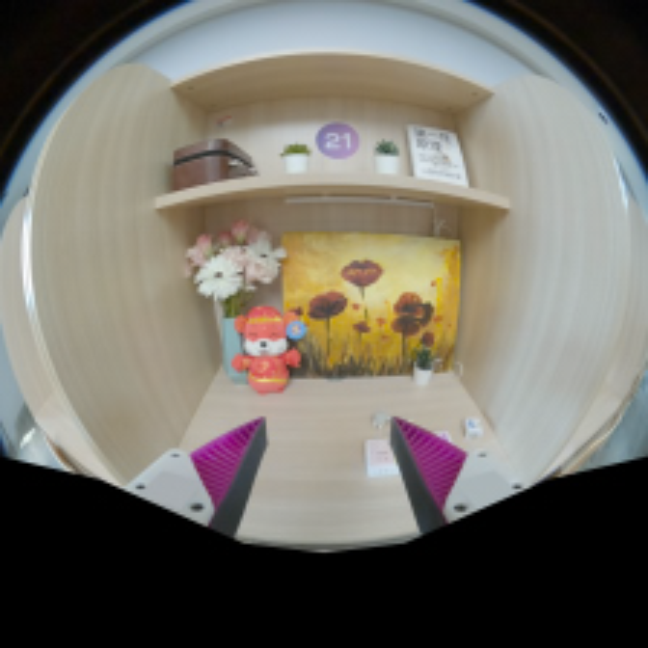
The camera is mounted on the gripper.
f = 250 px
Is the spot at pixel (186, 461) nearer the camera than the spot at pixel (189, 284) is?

yes

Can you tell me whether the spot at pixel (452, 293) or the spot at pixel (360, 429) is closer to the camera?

the spot at pixel (360, 429)

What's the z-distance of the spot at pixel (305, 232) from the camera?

approximately 627 mm

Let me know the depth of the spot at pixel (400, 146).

approximately 553 mm

